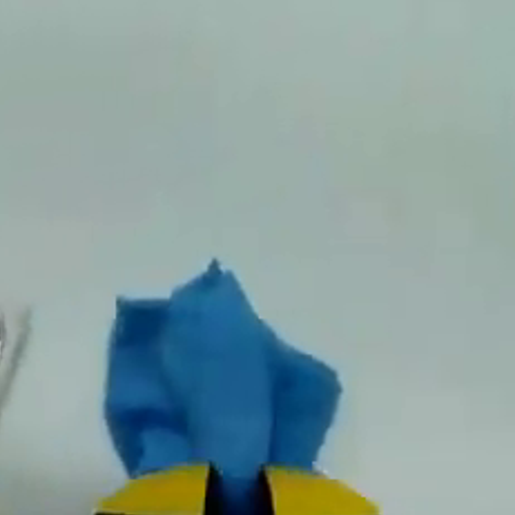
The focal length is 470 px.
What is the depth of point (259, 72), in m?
0.25
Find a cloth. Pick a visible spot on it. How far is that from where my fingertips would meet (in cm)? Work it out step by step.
Where the fingertips would meet: pixel (254, 451), depth ≈ 12.8 cm
Cloth: pixel (210, 386), depth ≈ 11.8 cm
Forward = object depth - fingertip depth = 11.8 - 12.8 = -1.0 cm
Right of the fingertips ≈ -1.3 cm
Down from the fingertips ≈ -2.3 cm
Straight-line distance = sqrt(forward^2 + right^2 + down^2) = sqrt((-1.0)^2 + (-1.3)^2 + (-2.3)^2) = 2.8 cm
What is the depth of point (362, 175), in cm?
21.1
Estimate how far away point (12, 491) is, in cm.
15.2
